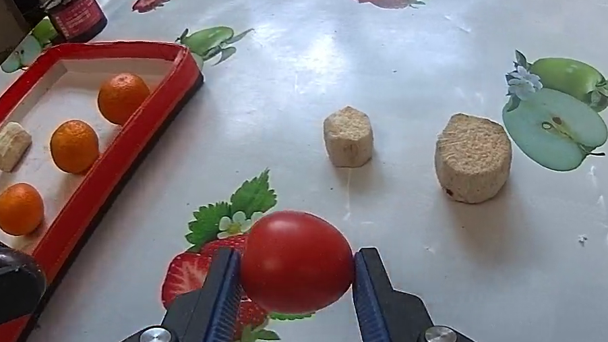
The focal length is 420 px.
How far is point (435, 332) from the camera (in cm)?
7.9
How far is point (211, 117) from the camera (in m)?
0.256
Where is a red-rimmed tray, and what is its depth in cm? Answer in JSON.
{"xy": [64, 73], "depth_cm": 36.7}
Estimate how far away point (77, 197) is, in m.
0.199
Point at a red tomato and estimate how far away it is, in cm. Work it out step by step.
Location: (296, 261)
Edges: (241, 262), (352, 262)
Apparent size = 352 − 241 = 111 px
Real size ≈ 3.2 cm
Depth = focal length × real size / apparent size = 420 × 3.2 / 111 = 12.1 cm
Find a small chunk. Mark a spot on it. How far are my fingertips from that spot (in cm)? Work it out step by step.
Where the fingertips would meet: pixel (297, 266), depth ≈ 12.9 cm
Small chunk: pixel (348, 130), depth ≈ 19.5 cm
Forward = object depth − fingertip depth = 19.5 − 12.9 = 6.6 cm
Right of the fingertips ≈ 2.5 cm
Down from the fingertips ≈ -4.7 cm
Distance = √(forward² + right² + down²) = √(6.6² + 2.5² + (-4.7)²) = 8.5 cm
